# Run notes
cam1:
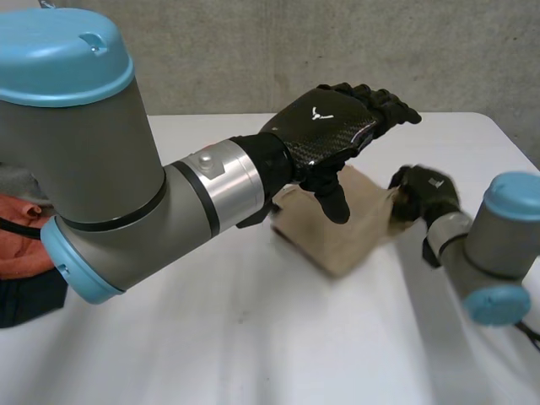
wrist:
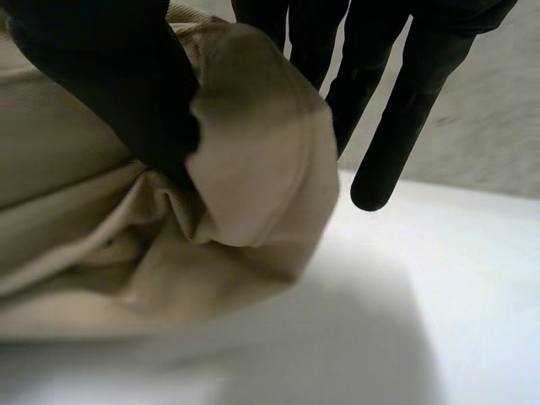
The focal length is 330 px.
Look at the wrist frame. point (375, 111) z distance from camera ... 22.4 inches
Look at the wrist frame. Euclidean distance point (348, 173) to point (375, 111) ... 4.6 inches
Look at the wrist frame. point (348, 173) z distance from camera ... 23.6 inches
